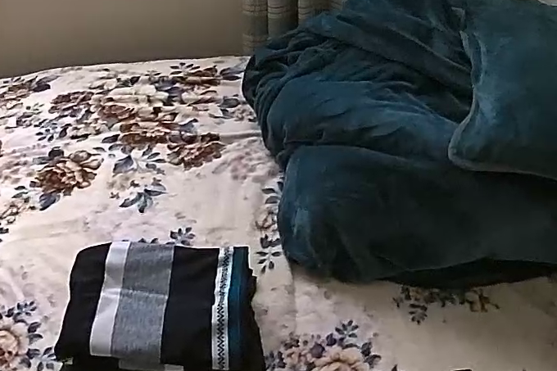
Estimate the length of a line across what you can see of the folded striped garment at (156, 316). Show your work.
True size ≈ 27.8 cm
Edge pixels: (62, 320), (253, 312)
Size in the image = √((253 - 62)² + (320 - 312)²) = 191 px
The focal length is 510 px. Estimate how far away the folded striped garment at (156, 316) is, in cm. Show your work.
Distance from the camera = focal length × true size / size in the image = 510 × 27.8 / 191 = 74.2 cm
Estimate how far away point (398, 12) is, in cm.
88.6
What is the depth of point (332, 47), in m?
0.979
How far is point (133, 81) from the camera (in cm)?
137.1
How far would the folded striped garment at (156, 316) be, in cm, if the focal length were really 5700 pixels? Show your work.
Distance from the camera = focal length × true size / size in the image = 5700 × 27.8 / 191 = 829.6 cm
